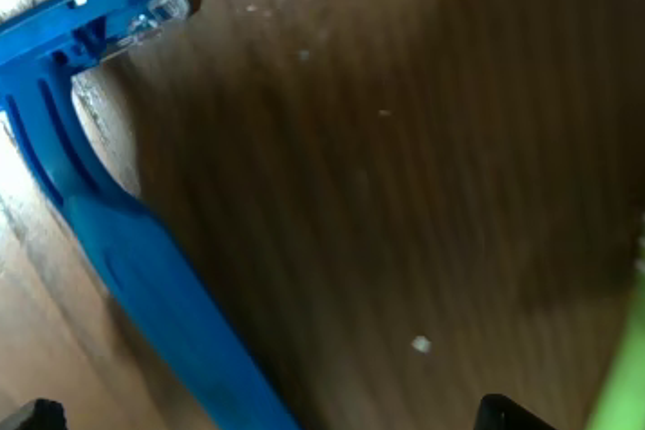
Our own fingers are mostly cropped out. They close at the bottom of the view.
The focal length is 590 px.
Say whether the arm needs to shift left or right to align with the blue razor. left
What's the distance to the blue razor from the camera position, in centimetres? 7.4
